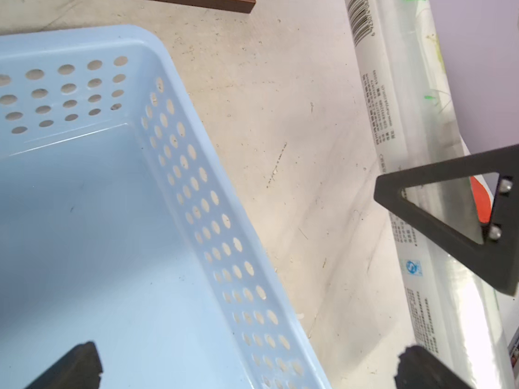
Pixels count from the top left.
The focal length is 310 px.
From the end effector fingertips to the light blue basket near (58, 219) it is 6.8 in.
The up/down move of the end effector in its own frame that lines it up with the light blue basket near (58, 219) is 0.9 in down.
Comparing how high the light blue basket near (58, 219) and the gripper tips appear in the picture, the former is higher.
